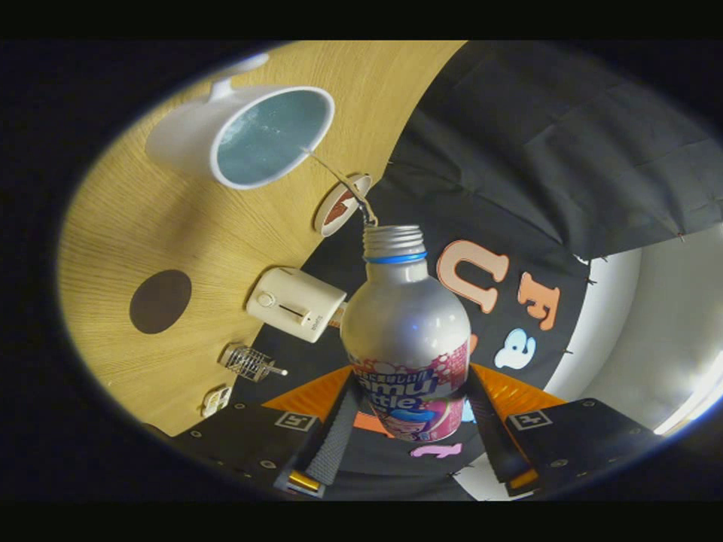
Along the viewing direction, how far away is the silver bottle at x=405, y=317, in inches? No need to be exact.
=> Approx. 4 inches.
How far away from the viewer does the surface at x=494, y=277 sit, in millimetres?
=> Approx. 812 millimetres.
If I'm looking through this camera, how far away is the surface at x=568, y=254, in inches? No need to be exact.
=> Approx. 33 inches.
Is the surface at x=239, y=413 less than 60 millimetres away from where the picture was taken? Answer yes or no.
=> No.
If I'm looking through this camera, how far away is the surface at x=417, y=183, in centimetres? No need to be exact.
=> Approx. 84 centimetres.
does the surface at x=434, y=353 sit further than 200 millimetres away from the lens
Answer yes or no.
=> No.
